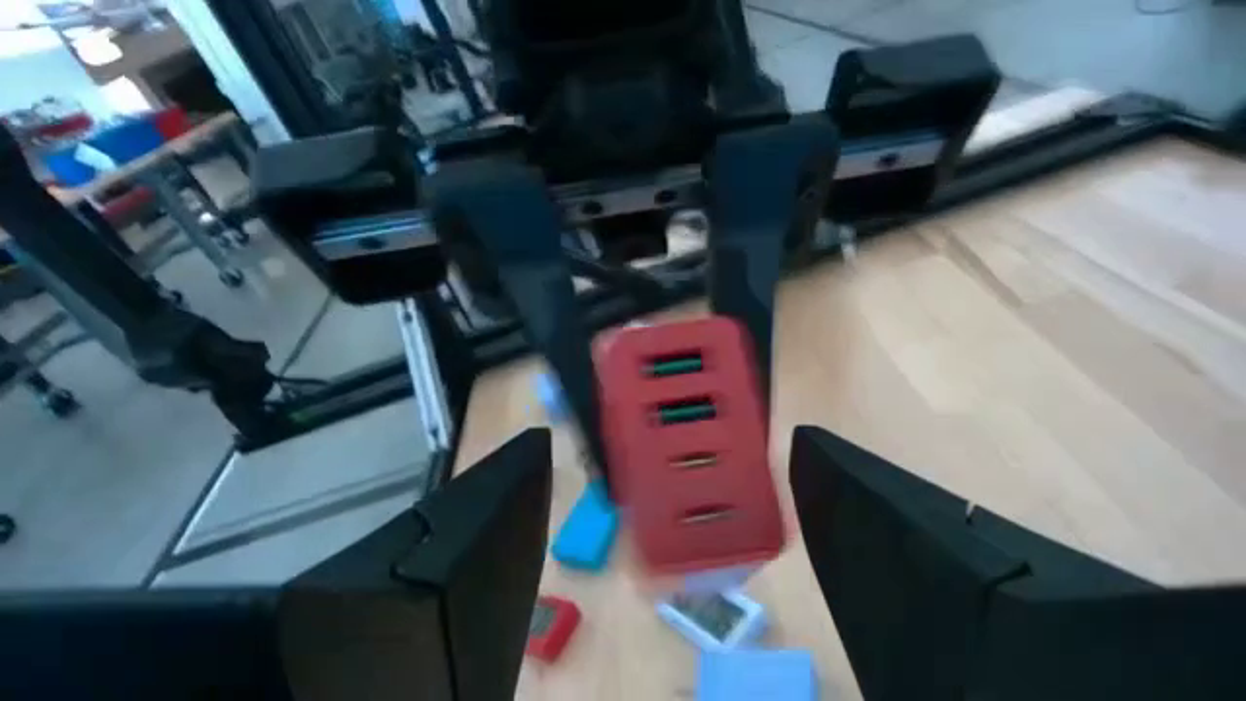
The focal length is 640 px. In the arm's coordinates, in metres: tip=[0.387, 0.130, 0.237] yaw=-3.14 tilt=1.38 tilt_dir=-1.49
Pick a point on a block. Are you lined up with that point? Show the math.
Block: pixel (682, 446)
Where the gripper would land if lowered straight down: (680, 454)
Offset right in the image ≈ 0.000 m
Offset up in the image ≈ 0.002 m
Image right, in the arm's axes = (cos(yaw), sin(yaw)) = (cos(-3.14), sin(-3.14)) = (-1.000, -0.002)
Image up, in the arm's axes = (-sin(yaw), cos(yaw)) = (0.002, -1.000)
Move = offset right × image right + offset up × image up = 0.000 × (-1.000, -0.002) + 0.002 × (0.002, -1.000) = (0.000, -0.002) m
Target = tip + move = (0.387, 0.130) + (0.000, -0.002) = (0.387, 0.128) m
Distance to move = √(0.000² + (-0.002)²) = 0.002 m
Lined up (within 0.02 m)? 0.002 < 0.02, so yes
